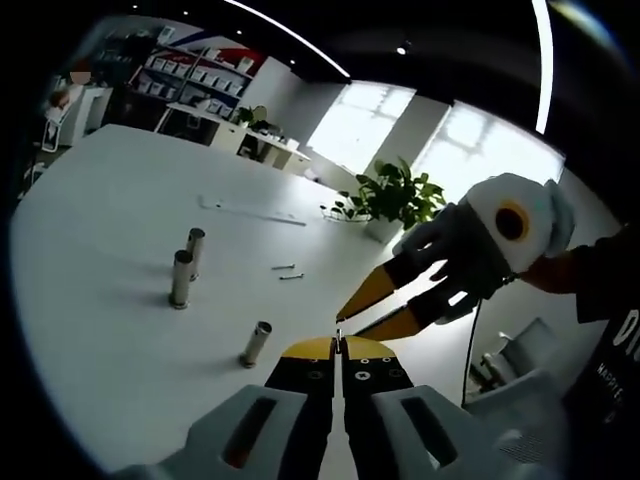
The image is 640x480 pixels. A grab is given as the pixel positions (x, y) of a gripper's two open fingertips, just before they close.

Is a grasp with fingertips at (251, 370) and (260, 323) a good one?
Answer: Yes

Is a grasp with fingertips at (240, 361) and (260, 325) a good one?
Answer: Yes

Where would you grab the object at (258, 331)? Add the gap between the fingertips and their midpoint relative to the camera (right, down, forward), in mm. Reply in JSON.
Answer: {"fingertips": [[251, 370], [255, 321]], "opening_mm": 56, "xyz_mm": [-72, 91, 165]}

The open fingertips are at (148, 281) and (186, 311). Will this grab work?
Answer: No

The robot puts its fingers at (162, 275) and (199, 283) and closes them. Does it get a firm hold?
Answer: Yes

